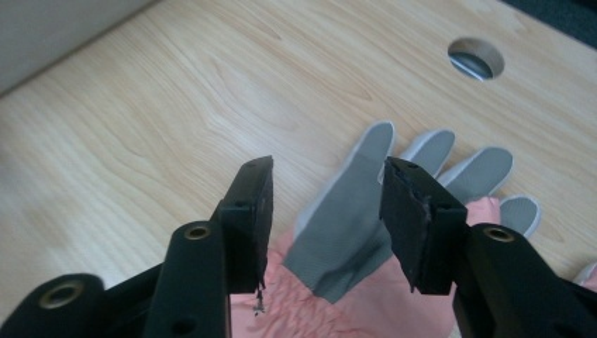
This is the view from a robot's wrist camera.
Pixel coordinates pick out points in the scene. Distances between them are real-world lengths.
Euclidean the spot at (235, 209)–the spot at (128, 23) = 27.8 cm
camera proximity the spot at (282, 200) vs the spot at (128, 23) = the spot at (282, 200)
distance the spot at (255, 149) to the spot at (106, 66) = 14.8 cm
